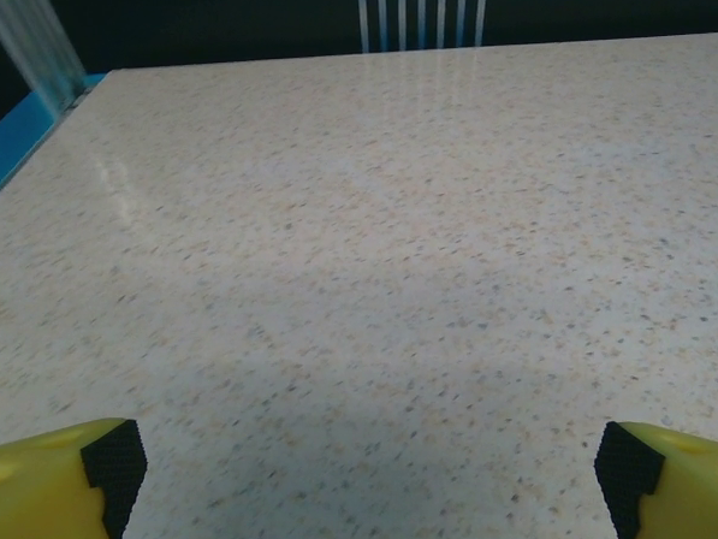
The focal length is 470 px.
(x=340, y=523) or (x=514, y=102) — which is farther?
(x=514, y=102)

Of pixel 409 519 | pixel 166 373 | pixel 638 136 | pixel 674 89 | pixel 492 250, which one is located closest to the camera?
pixel 409 519

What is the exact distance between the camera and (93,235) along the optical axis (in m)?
0.297

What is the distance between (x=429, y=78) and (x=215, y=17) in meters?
0.226

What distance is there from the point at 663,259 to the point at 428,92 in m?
0.226

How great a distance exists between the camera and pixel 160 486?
18.5 centimetres

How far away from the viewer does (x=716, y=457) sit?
0.228 ft

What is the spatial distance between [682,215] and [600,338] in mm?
109

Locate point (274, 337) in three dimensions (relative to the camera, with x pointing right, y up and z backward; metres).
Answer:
(-0.041, -0.033, -0.230)

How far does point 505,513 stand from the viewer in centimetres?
16.7

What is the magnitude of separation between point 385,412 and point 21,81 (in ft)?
1.648

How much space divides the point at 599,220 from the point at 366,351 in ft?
0.518

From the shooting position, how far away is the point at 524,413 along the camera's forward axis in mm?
192

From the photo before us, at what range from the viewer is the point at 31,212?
32.0 centimetres

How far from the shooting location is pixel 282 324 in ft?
0.772

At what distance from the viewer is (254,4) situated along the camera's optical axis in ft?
1.476

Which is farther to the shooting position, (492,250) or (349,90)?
(349,90)

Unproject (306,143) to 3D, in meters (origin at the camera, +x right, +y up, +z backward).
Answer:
(-0.039, 0.093, -0.349)

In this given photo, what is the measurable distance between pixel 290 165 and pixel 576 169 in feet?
0.629

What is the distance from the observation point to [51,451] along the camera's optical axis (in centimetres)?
7.8

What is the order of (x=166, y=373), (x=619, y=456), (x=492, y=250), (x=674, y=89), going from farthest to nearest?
(x=674, y=89), (x=492, y=250), (x=166, y=373), (x=619, y=456)

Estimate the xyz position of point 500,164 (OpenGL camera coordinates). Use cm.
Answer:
(9.5, 7.0, -31.1)

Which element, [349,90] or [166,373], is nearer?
[166,373]
